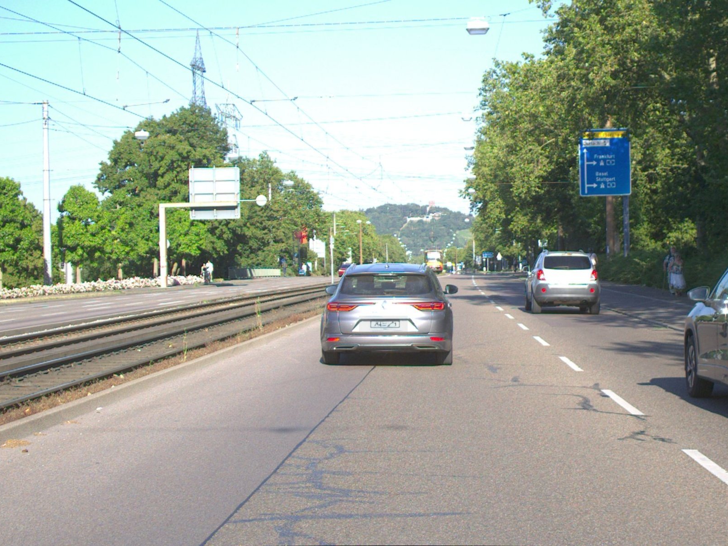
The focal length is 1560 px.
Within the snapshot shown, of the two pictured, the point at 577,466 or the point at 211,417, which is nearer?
the point at 577,466

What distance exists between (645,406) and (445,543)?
892 centimetres

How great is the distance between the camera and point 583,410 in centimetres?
1613

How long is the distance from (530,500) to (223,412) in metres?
6.10

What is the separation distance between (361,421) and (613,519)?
5.60 metres

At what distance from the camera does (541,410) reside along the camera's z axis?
1598cm

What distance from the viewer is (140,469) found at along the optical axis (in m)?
11.1

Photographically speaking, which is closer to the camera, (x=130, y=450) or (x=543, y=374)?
(x=130, y=450)

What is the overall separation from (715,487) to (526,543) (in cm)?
271

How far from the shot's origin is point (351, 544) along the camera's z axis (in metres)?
8.29

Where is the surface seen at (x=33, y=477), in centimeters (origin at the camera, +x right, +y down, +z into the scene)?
(-226, 139, 1071)

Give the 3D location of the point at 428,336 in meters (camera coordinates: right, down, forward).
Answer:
(0.85, 0.83, 20.43)

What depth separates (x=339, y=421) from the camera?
1458cm

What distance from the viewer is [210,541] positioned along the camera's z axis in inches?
325

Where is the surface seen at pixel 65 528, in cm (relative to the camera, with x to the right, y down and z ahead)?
(-168, 144, 884)

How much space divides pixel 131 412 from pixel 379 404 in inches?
104

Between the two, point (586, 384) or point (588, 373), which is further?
point (588, 373)

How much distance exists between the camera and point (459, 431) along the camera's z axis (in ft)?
45.4

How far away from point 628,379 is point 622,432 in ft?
20.8

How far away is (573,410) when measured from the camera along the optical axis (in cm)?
1601

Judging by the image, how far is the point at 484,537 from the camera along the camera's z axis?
27.9 ft

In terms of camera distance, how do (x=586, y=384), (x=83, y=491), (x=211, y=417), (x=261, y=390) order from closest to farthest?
(x=83, y=491), (x=211, y=417), (x=261, y=390), (x=586, y=384)

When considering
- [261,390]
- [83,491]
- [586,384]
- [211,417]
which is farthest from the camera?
[586,384]
